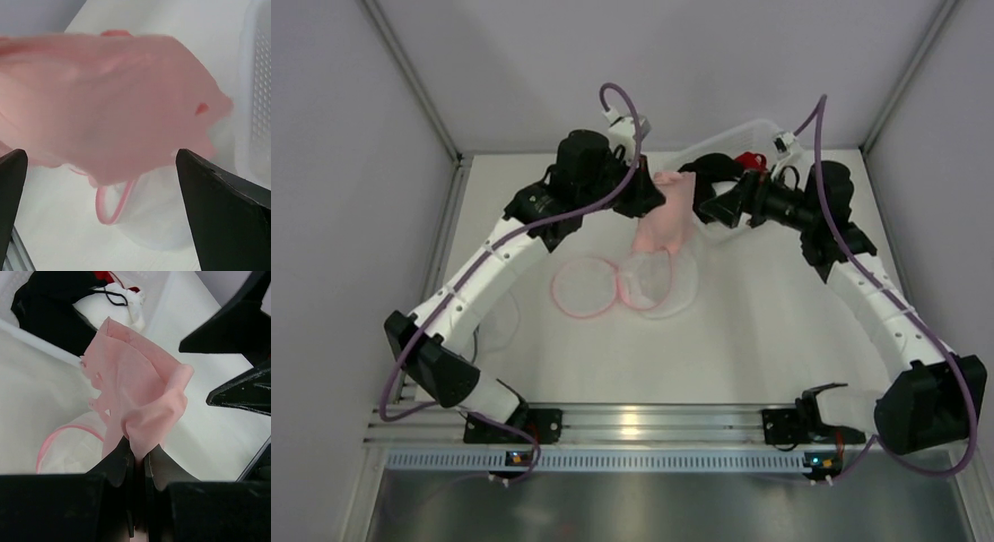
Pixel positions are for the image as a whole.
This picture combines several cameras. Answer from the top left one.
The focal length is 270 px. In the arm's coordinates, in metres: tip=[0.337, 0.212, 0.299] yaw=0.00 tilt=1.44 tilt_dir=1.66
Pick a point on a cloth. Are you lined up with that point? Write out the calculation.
Cloth: pixel (95, 102)
Spot straight below the gripper: (218, 223)
Offset right in the picture ≈ -0.016 m
Offset up in the picture ≈ 0.049 m
Picture right, in the arm's axes = (cos(yaw), sin(yaw)) = (cos(0.00), sin(0.00)) = (1.000, 0.000)
Picture up, in the arm's axes = (-sin(yaw), cos(yaw)) = (0.000, 1.000)
Move = offset right * picture right + offset up * picture up = -0.016 * (1.000, 0.000) + 0.049 * (0.000, 1.000) = (-0.016, 0.049) m
New position = tip + move = (0.337, 0.212) + (-0.016, 0.049) = (0.321, 0.261) m
Length of the move = sqrt((-0.016)^2 + 0.049^2) = 0.052 m
Lined up (within 0.02 m)? 0.052 >= 0.02, so no
